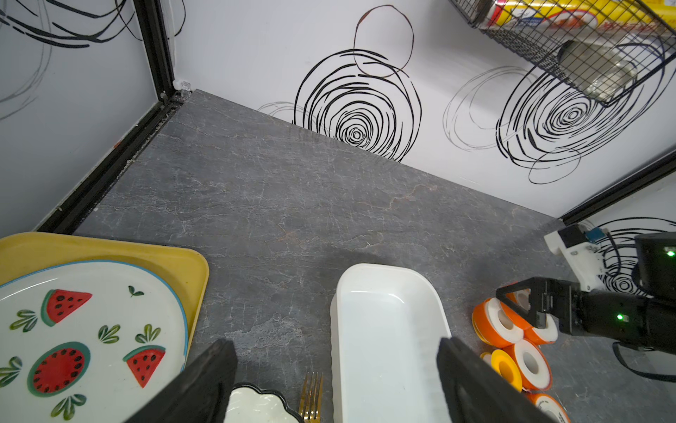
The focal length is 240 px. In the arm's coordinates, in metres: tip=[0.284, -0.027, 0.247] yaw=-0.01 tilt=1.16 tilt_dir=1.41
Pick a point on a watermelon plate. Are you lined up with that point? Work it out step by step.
Watermelon plate: at (73, 330)
Where the gripper would land if lowered vertically: (265, 390)
Error right in the picture ≈ -0.202 m
Error up in the picture ≈ 0.043 m
Picture right, in the arm's axes = (cos(yaw), sin(yaw)) = (cos(-0.01), sin(-0.01)) = (1.000, -0.010)
Picture up, in the arm's axes = (-sin(yaw), cos(yaw)) = (0.010, 1.000)
Move = error right × picture right + error up × picture up = -0.202 × (1.000, -0.010) + 0.043 × (0.010, 1.000) = (-0.202, 0.045) m
Target = tip + move = (0.284, -0.027) + (-0.202, 0.045) = (0.082, 0.018) m
Distance to move = √((-0.202)² + 0.045²) = 0.207 m
Lined up (within 0.02 m)? 0.207 ≥ 0.02, so no
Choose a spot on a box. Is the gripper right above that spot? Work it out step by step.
Box: at (338, 304)
Where the gripper would land if lowered vertically: (265, 390)
Error right in the picture ≈ 0.070 m
Error up in the picture ≈ 0.082 m
Picture right, in the arm's axes = (cos(yaw), sin(yaw)) = (cos(-0.01), sin(-0.01)) = (1.000, -0.010)
Picture up, in the arm's axes = (-sin(yaw), cos(yaw)) = (0.010, 1.000)
Move = error right × picture right + error up × picture up = 0.070 × (1.000, -0.010) + 0.082 × (0.010, 1.000) = (0.071, 0.081) m
Target = tip + move = (0.284, -0.027) + (0.071, 0.081) = (0.355, 0.054) m
Distance to move = √(0.071² + 0.081²) = 0.108 m
Lined up (within 0.02 m)? 0.108 ≥ 0.02, so no
